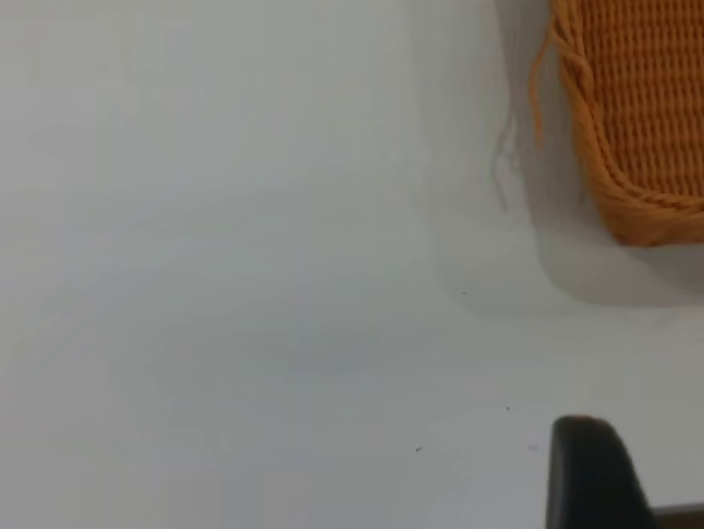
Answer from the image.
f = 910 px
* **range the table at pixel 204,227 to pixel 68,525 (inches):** 7.1
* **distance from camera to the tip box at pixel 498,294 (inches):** Tip box not visible.
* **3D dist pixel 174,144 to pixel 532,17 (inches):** 10.1
